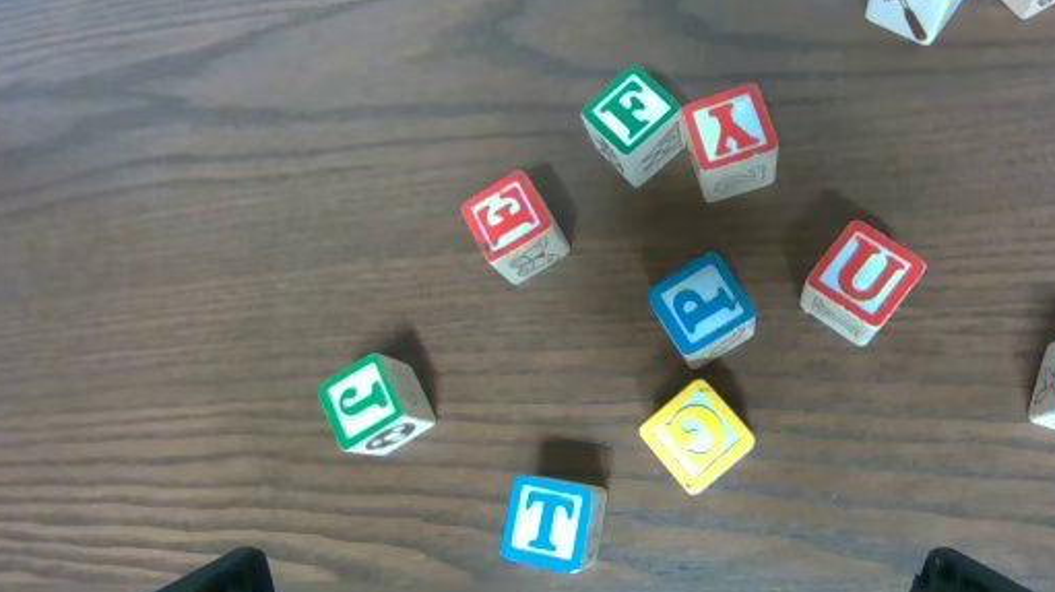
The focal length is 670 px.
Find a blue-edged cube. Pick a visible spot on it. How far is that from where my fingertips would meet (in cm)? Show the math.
Where the fingertips would meet: pixel (580, 589), depth ≈ 9.5 cm
Blue-edged cube: pixel (702, 308), depth ≈ 24.2 cm
Forward = object depth − fingertip depth = 24.2 − 9.5 = 14.7 cm
Right of the fingertips ≈ 4.3 cm
Down from the fingertips ≈ -4.9 cm
Distance = √(forward² + right² + down²) = √(14.7² + 4.3² + (-4.9)²) = 16.1 cm
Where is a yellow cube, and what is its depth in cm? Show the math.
Position in the image: (698, 436)
Opposite edges: (669, 405), (726, 470)
Size in the image = √((726 − 669)² + (470 − 405)²) = 86 px
Physical size ≈ 3.0 cm
Depth = focal length × physical size ÷ size in the image = 670 × 3.0 ÷ 86 = 23.4 cm
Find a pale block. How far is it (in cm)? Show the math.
Position in the image: (905, 19)
Opposite edges: (868, 12), (952, 12)
Size in the image = 952 − 868 = 84 px
Physical size ≈ 3.3 cm
Depth = focal length × physical size ÷ size in the image = 670 × 3.3 ÷ 84 = 26.3 cm
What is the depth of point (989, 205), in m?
0.256
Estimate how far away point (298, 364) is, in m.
0.308
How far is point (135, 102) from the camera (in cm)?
36.3
